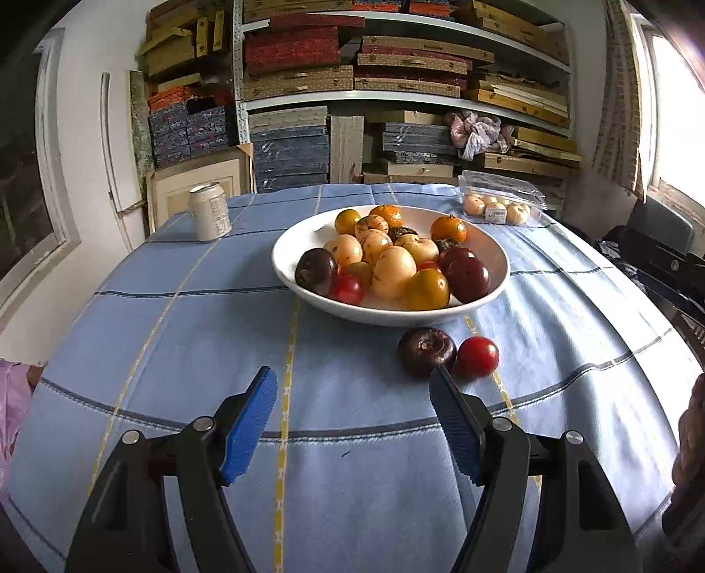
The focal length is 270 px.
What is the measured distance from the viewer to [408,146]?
1.172 metres

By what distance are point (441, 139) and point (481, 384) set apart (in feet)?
4.459

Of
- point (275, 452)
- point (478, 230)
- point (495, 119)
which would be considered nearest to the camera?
point (275, 452)

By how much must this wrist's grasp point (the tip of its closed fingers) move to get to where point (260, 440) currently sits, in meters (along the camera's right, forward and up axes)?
(-0.060, 0.020, -0.055)

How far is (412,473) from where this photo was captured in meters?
0.133

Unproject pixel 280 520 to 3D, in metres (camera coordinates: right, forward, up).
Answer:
(-0.041, 0.109, -0.121)

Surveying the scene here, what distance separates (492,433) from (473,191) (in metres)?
0.502

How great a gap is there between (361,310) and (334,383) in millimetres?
56

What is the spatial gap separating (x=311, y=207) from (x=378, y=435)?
1.448 ft

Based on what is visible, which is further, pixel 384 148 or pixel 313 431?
pixel 384 148

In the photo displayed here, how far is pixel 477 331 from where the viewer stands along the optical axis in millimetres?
224

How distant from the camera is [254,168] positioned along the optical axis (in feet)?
3.851

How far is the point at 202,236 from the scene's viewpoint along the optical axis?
0.383m

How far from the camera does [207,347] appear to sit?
0.702 ft

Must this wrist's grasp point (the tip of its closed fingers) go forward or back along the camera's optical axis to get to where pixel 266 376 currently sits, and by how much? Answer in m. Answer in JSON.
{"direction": "back", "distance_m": 0.024}

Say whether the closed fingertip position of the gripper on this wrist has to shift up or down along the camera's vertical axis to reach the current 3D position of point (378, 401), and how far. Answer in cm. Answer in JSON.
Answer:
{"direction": "down", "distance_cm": 3.4}

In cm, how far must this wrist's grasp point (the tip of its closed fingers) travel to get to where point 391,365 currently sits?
7.6

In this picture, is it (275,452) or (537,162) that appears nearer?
(275,452)

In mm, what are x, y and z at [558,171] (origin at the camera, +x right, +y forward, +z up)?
(1173, 1098, 743)

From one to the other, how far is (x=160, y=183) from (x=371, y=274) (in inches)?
57.23

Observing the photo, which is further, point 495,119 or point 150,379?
point 495,119

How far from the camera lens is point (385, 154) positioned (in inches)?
49.26

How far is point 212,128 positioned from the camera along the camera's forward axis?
1078 mm

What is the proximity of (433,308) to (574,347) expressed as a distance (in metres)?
0.156

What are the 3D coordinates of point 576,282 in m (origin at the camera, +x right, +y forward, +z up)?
(0.307, 0.281, 0.025)

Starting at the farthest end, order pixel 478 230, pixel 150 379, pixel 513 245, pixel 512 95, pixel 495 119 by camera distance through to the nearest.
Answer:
pixel 495 119 > pixel 512 95 > pixel 513 245 > pixel 478 230 > pixel 150 379

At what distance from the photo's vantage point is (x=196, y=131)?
1.069m
